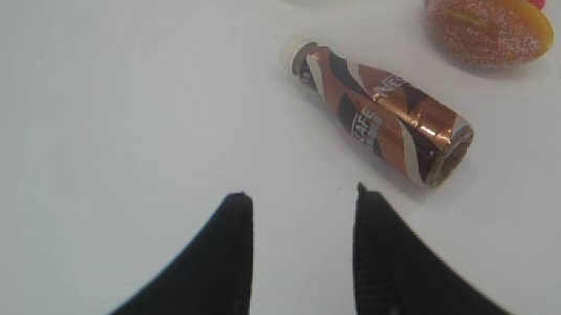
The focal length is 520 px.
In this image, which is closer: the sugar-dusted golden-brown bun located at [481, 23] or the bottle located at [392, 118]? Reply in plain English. Measured from the camera, the closer of the sugar-dusted golden-brown bun located at [481, 23] and the bottle located at [392, 118] is the bottle.
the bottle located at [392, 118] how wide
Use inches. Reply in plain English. The real width of the bottle located at [392, 118] is roughly 2.2 in.
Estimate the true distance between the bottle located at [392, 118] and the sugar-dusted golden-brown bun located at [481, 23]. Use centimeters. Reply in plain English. Straight-line distance, the bottle located at [392, 118] to the sugar-dusted golden-brown bun located at [481, 23]: 12.8 cm.
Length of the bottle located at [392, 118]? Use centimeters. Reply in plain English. Physically, the bottle located at [392, 118] is about 16.6 cm in length.
